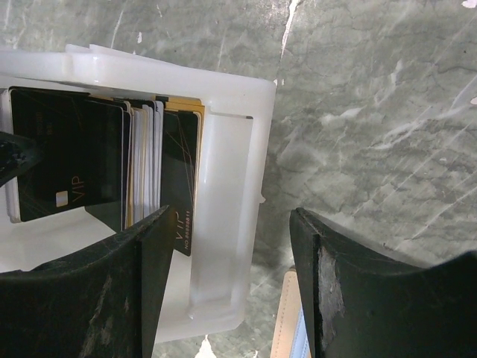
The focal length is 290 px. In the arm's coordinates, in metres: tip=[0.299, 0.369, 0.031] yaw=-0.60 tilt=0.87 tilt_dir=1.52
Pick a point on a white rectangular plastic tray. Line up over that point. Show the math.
White rectangular plastic tray: pixel (207, 283)
Where the gripper would land: (238, 210)
Gap right in the image ≈ -0.001 m
Gap up in the image ≈ -0.030 m
Image right, in the arm's axes = (cos(yaw), sin(yaw)) = (cos(-0.60), sin(-0.60)) = (0.825, -0.565)
Image up, in the arm's axes = (-sin(yaw), cos(yaw)) = (0.565, 0.825)
Move = gap right × image right + gap up × image up = -0.001 × (0.825, -0.565) + (-0.030) × (0.565, 0.825) = (-0.018, -0.024) m
Goal = tip + move = (0.299, 0.369) + (-0.018, -0.024) = (0.281, 0.345) m
Distance to move = √((-0.018)² + (-0.024)²) = 0.030 m
Lined up before moving (within 0.02 m)? 0.030 ≥ 0.02, so no
